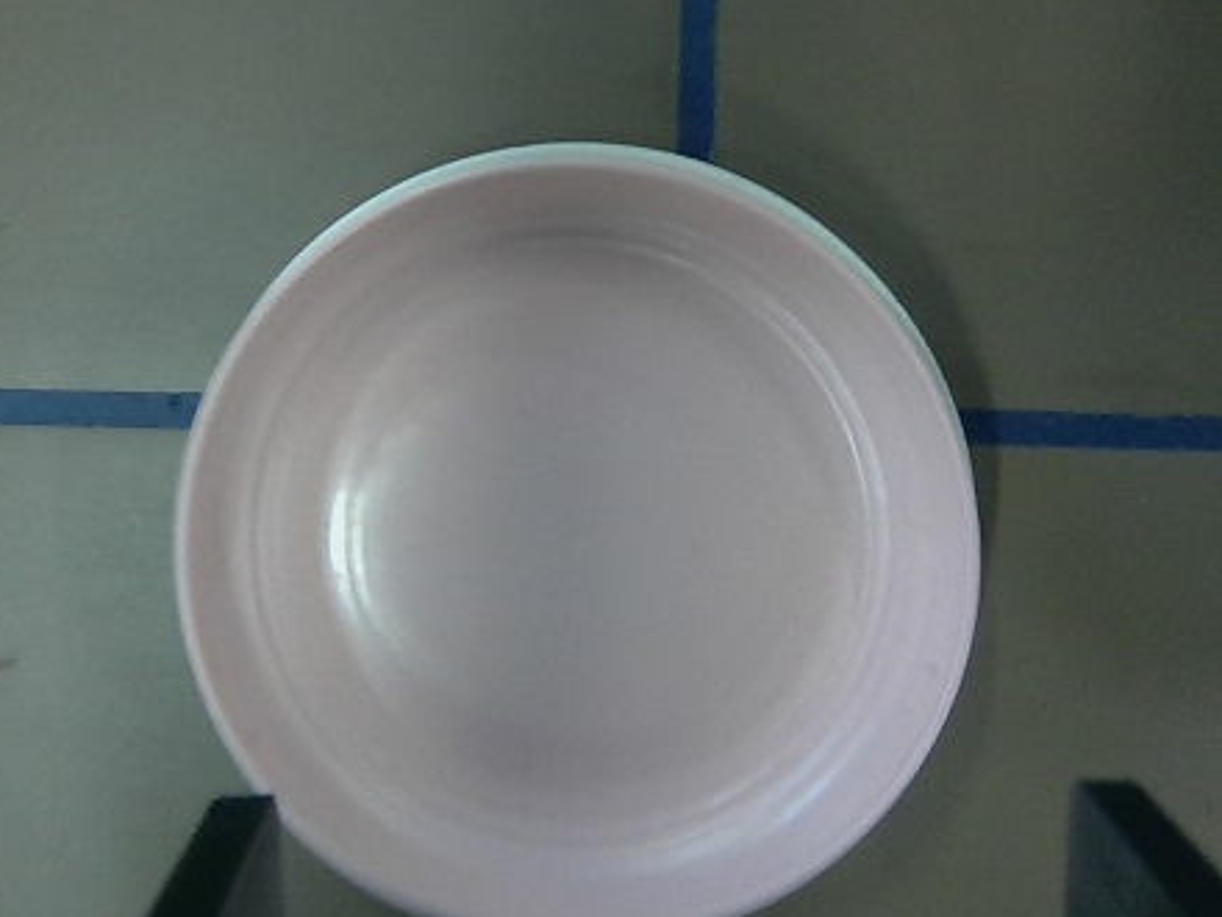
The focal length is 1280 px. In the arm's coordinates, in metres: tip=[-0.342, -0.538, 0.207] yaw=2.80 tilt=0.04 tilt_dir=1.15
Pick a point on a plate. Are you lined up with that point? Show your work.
Plate: at (579, 526)
Spot straight below the gripper: (612, 448)
Offset right in the image ~ -0.010 m
Offset up in the image ~ -0.023 m
Image right, in the arm's axes = (cos(yaw), sin(yaw)) = (cos(2.80), sin(2.80)) = (-0.942, 0.335)
Image up, in the arm's axes = (-sin(yaw), cos(yaw)) = (-0.335, -0.942)
Move = offset right * image right + offset up * image up = -0.010 * (-0.942, 0.335) + (-0.023) * (-0.335, -0.942) = (0.017, 0.018) m
Target = tip + move = (-0.342, -0.538) + (0.017, 0.018) = (-0.325, -0.520) m
Length of the move = sqrt(0.017**2 + 0.018**2) = 0.025 m
Lined up (within 0.02 m)? 0.025 >= 0.02, so no
